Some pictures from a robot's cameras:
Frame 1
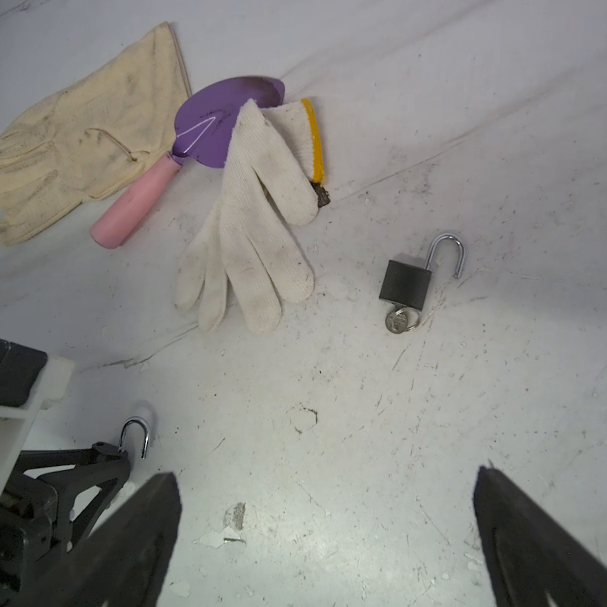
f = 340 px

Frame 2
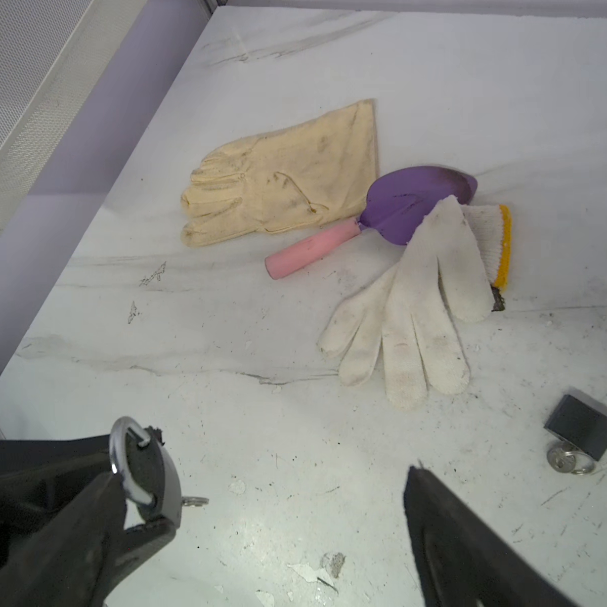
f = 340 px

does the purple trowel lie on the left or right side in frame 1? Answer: left
